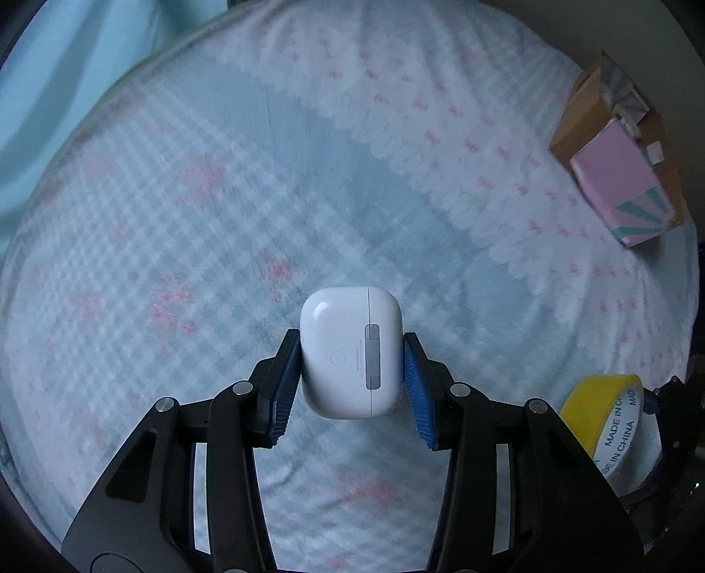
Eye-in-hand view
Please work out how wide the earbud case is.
3.8 cm
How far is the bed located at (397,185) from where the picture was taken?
18.9 cm
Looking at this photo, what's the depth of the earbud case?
9.5 cm
